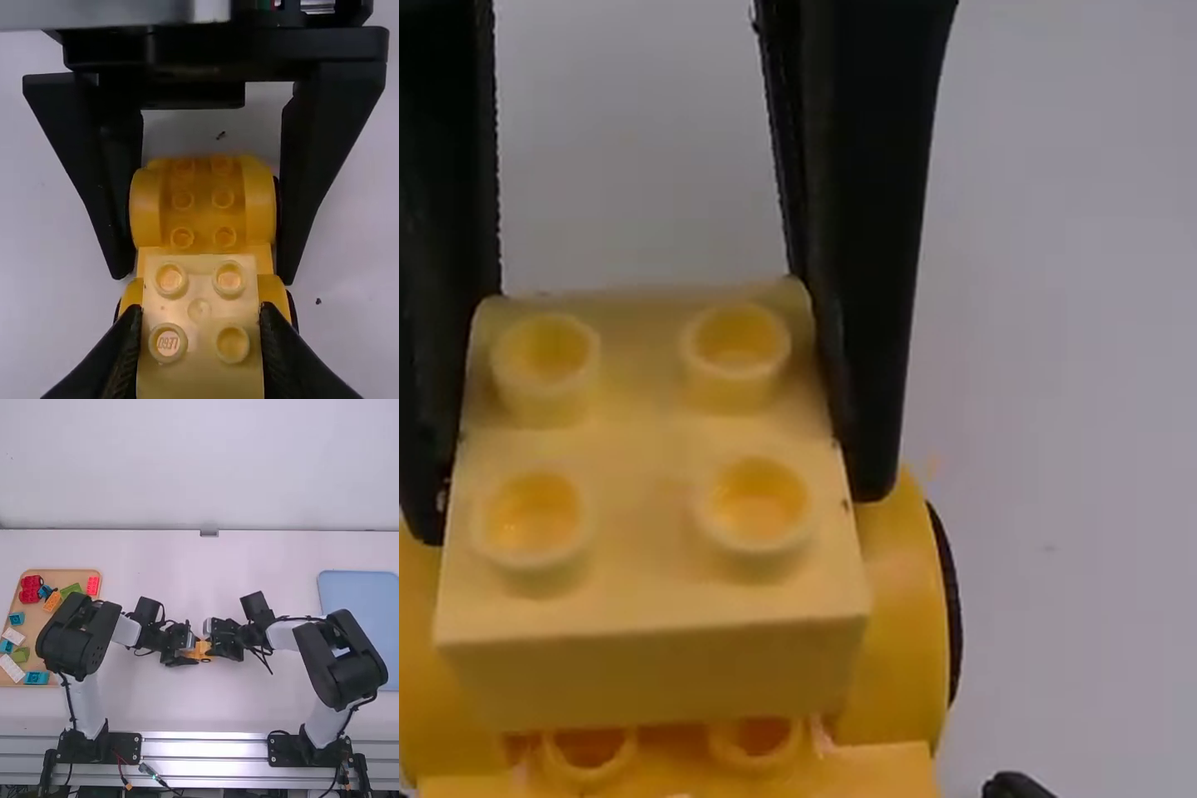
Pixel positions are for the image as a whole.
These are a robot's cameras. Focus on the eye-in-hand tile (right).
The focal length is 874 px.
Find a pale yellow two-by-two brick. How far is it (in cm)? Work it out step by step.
Location: (652, 451)
Opposite edges: (635, 294), (657, 723)
Span in the image = √((657 - 635)² + (723 - 294)²) = 430 px
Real span ≈ 3.9 cm
Depth = focal length · real span / span in the image = 874 · 3.9 / 430 = 7.9 cm
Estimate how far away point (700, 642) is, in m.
0.068
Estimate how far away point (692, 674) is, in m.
0.071
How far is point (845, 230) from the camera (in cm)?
6.3
